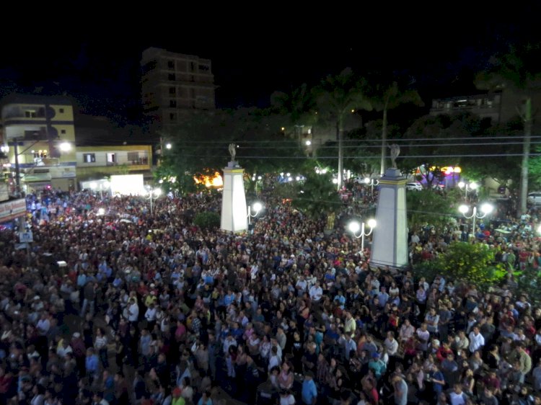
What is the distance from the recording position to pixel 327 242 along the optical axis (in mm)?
16578

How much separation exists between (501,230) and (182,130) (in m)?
21.2

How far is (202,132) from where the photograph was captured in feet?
98.4

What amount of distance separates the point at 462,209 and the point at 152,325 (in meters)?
14.5

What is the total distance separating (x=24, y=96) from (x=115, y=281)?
1270 inches

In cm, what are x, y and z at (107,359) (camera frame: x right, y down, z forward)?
(-350, 338, 900)

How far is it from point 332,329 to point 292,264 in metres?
4.85

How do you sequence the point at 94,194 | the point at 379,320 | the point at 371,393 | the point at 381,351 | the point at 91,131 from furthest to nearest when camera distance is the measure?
the point at 91,131 > the point at 94,194 > the point at 379,320 > the point at 381,351 > the point at 371,393

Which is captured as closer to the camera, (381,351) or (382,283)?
(381,351)

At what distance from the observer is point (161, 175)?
2969cm

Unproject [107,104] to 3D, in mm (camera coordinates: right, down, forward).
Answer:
(-22653, -13652, 58250)

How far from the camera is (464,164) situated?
30.1 meters

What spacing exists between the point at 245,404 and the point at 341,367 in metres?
1.98

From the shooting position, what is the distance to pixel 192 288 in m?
12.8

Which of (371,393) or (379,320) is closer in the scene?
(371,393)

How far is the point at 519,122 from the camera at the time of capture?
29375 millimetres

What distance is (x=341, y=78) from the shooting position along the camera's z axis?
28.7 metres

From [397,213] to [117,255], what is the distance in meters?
10.3

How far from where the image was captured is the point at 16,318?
33.1 feet

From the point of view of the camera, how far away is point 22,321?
9.93 meters

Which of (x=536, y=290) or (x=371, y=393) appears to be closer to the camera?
(x=371, y=393)

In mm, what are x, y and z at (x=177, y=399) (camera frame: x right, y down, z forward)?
(-1515, 3225, 6867)

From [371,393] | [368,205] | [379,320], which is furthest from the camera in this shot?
[368,205]
